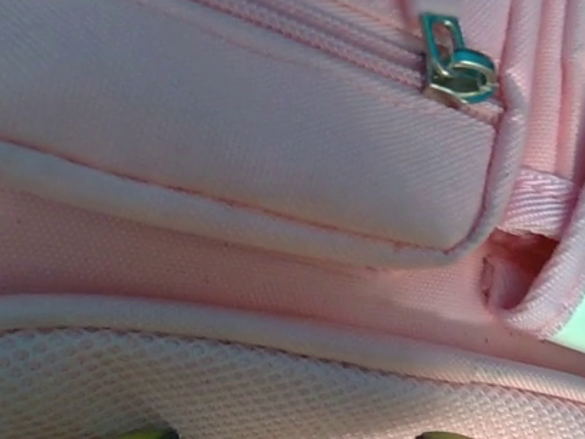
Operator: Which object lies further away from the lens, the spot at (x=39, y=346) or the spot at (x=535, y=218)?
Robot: spot at (x=535, y=218)
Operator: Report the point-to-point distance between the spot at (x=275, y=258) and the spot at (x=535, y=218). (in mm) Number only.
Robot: 52
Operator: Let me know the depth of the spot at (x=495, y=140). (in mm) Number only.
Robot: 106
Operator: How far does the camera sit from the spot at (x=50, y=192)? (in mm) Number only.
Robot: 77
